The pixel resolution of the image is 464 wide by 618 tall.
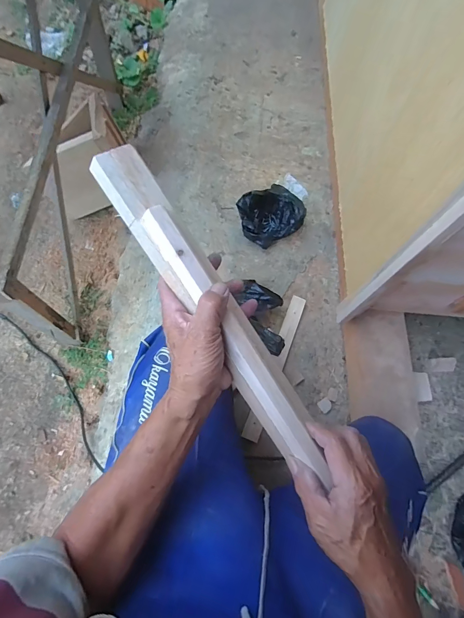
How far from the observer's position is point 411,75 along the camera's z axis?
1.859 ft

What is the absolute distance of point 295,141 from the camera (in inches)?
40.26

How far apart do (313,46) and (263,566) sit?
152.0 centimetres

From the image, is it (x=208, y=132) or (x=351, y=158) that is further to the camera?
(x=208, y=132)

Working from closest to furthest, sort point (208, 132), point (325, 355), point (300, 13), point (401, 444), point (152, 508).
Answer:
point (152, 508) → point (401, 444) → point (325, 355) → point (208, 132) → point (300, 13)

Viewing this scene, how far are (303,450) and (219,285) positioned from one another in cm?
19.4

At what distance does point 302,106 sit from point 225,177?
1.343 feet

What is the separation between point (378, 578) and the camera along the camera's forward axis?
10.93 inches

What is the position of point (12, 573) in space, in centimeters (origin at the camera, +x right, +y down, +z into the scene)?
(-16.9, 20.4, 25.2)

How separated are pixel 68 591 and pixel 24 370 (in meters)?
0.665

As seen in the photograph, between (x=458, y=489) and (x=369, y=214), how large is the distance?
1.988 feet

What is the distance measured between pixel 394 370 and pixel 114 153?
657 mm

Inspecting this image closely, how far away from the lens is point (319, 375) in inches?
29.81

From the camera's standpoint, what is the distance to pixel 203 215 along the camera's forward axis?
894 mm

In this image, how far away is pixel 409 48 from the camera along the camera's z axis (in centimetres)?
57.8

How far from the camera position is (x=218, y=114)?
1.036 metres

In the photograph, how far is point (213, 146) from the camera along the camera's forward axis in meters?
0.986

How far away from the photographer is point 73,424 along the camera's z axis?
0.771 m

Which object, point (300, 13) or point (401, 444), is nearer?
point (401, 444)

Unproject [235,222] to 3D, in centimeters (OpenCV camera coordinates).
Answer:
(1.1, -23.6, 89.4)

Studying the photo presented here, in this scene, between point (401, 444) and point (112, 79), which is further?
point (112, 79)

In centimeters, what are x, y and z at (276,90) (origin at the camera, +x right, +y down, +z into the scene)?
(15.0, -73.7, 110.3)

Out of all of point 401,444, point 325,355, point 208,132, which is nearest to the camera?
point 401,444
